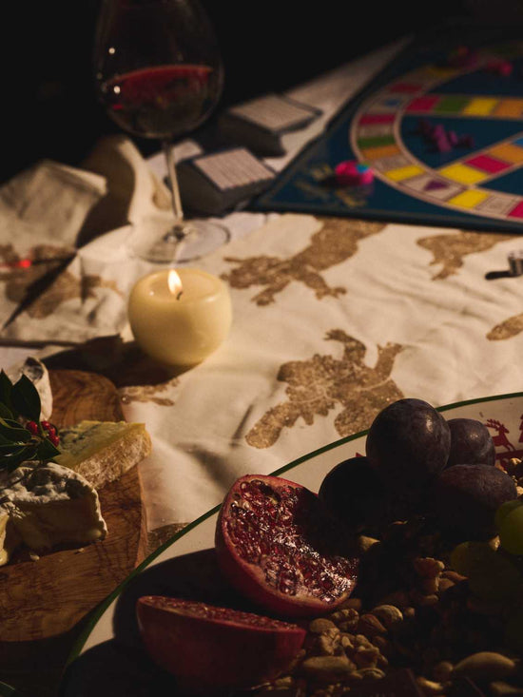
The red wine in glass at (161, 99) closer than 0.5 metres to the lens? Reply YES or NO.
NO.

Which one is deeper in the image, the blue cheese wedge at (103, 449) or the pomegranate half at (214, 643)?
The blue cheese wedge.

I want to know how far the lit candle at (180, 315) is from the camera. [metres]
0.789 metres.

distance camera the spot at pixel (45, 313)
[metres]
0.901 metres.

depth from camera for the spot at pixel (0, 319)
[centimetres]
90.1 centimetres.

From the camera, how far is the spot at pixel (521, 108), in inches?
46.2 inches.

